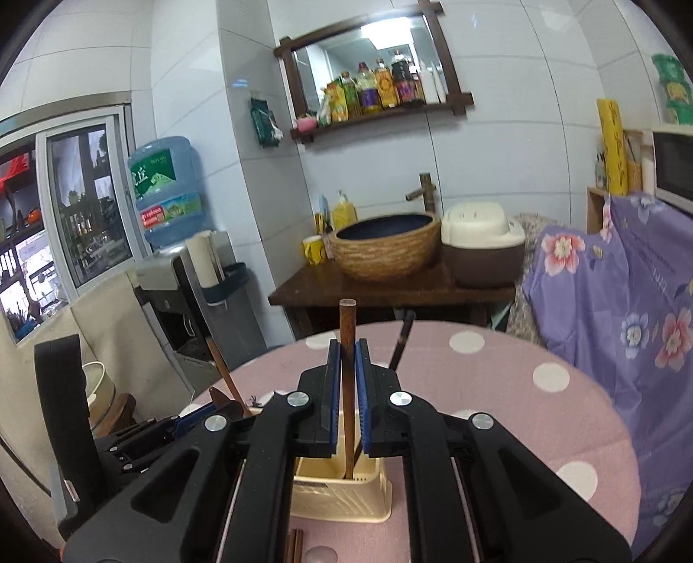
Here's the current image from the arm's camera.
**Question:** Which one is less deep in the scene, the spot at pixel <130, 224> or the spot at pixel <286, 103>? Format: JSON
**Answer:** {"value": "spot at pixel <130, 224>"}

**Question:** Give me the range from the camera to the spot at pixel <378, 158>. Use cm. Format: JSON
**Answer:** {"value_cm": 103}

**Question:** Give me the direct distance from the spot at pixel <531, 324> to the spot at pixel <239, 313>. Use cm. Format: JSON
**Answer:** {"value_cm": 101}

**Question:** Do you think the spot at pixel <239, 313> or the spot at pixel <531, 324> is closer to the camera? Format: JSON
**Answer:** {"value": "spot at pixel <531, 324>"}

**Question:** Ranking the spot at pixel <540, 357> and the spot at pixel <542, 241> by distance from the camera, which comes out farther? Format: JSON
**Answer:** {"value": "spot at pixel <542, 241>"}

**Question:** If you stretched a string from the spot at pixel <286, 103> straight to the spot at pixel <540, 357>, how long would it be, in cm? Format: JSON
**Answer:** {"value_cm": 131}

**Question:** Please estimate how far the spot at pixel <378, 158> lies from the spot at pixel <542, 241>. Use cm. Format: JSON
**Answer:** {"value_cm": 72}

